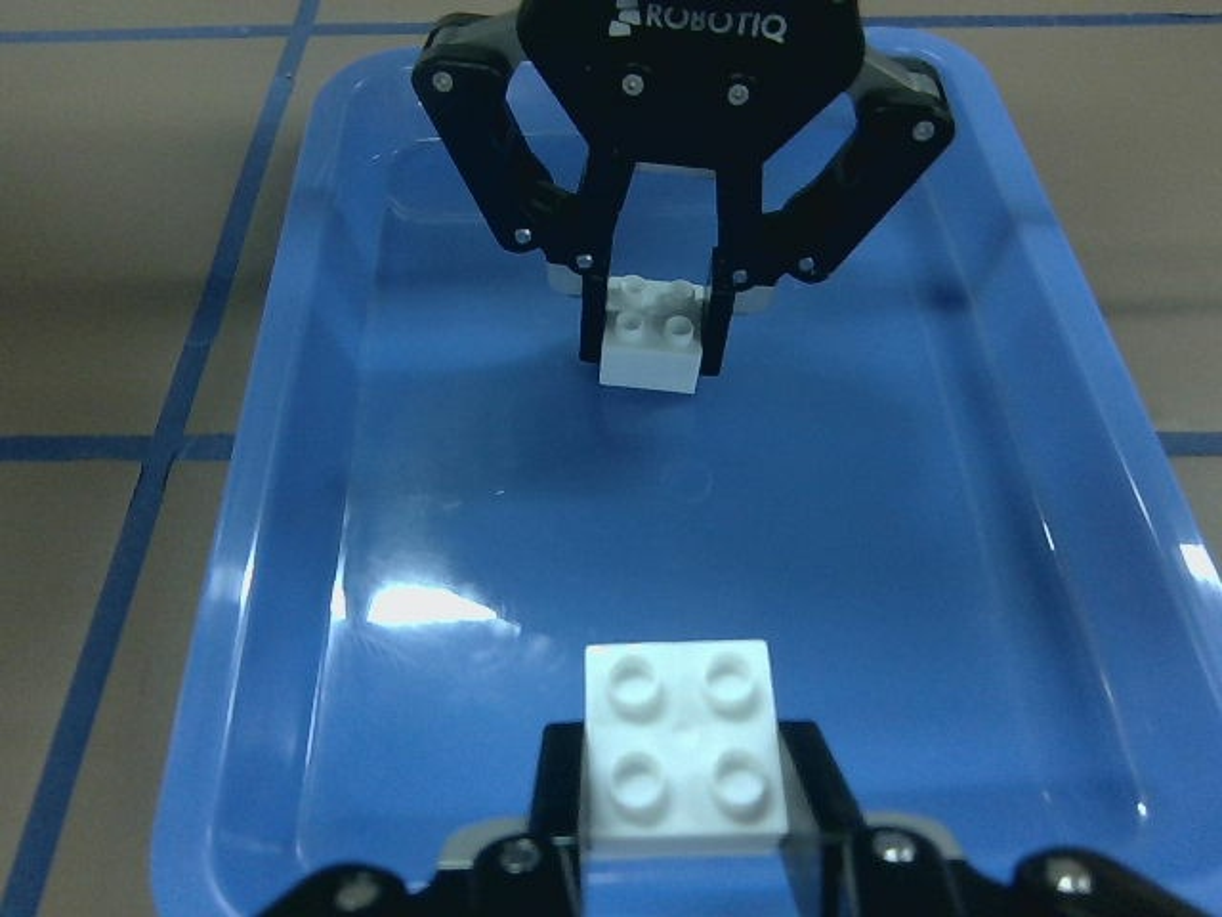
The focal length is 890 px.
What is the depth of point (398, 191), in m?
0.359
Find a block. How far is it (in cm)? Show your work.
Position in the image: (680, 715)
Opposite edges: (680, 642), (686, 854)
Apparent span = √((686 − 680)² + (854 − 642)²) = 212 px
Physical span ≈ 3.3 cm
Distance from the camera = focal length × physical span / apparent span = 890 × 3.3 / 212 = 13.9 cm
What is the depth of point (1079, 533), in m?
0.269
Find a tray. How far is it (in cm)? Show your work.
Position in the image: (913, 491)
Opposite edges: (231, 473), (1167, 468)
Apparent span = √((1167 − 231)² + (473 − 468)²) = 936 px
Physical span ≈ 26.7 cm
Distance from the camera = focal length × physical span / apparent span = 890 × 26.7 / 936 = 25.4 cm
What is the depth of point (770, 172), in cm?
35.8
